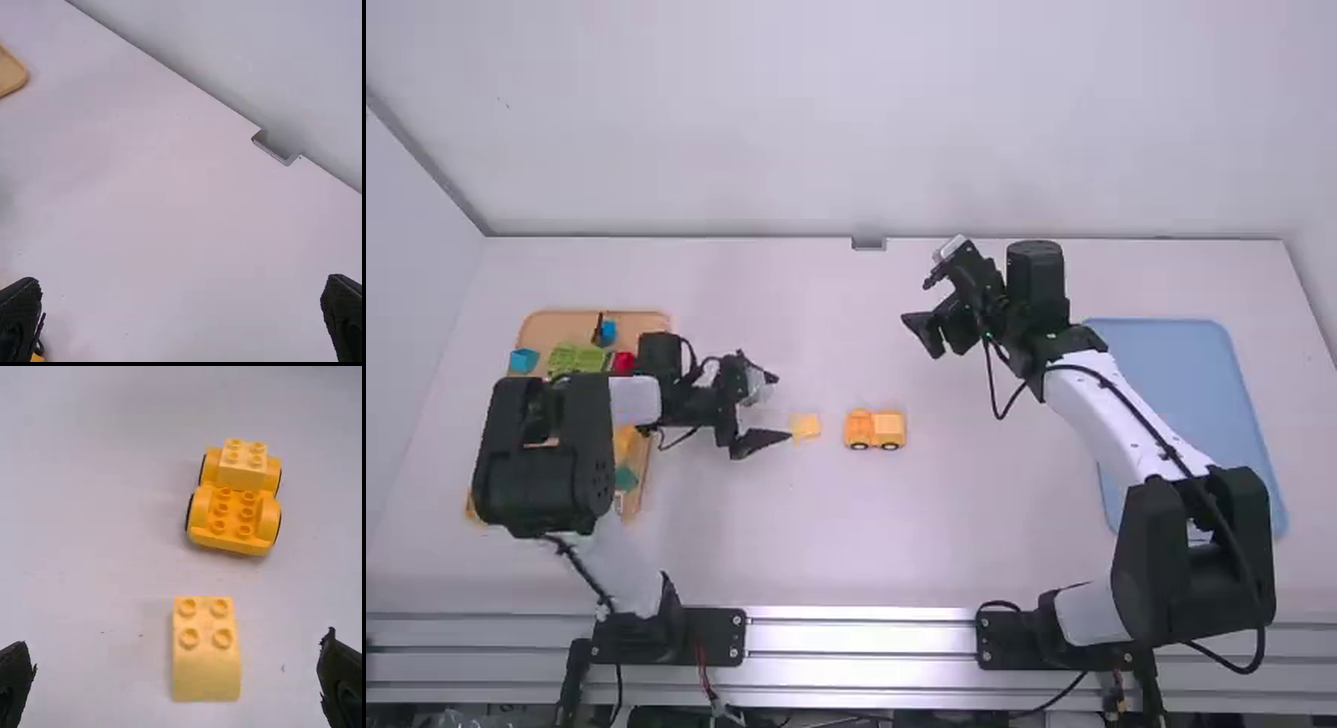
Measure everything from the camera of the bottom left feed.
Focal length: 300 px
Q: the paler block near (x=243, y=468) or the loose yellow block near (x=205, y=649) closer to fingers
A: The loose yellow block.
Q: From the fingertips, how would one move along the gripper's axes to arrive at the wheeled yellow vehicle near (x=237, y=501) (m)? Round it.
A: 0.04 m right, then 0.01 m up, then 0.13 m forward.
